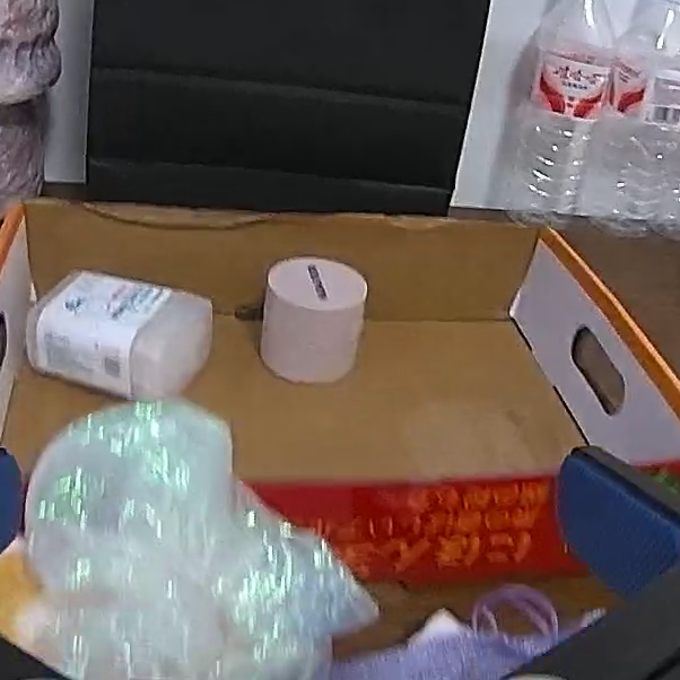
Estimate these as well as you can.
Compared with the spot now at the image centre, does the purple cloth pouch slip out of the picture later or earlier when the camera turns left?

Earlier

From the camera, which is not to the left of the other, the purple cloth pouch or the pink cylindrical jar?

The purple cloth pouch

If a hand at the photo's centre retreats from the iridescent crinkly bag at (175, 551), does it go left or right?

Right

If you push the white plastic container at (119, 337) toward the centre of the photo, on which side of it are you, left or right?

Left

